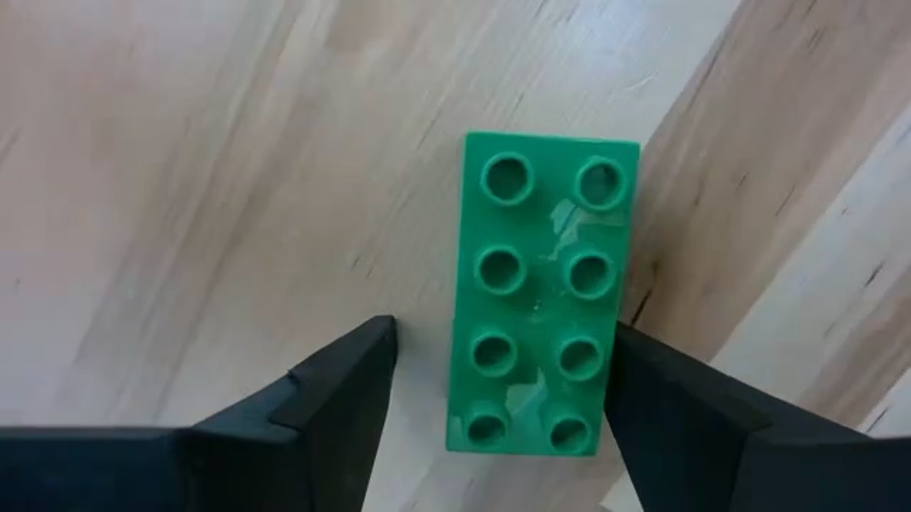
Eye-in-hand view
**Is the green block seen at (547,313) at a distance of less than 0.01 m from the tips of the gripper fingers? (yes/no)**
no

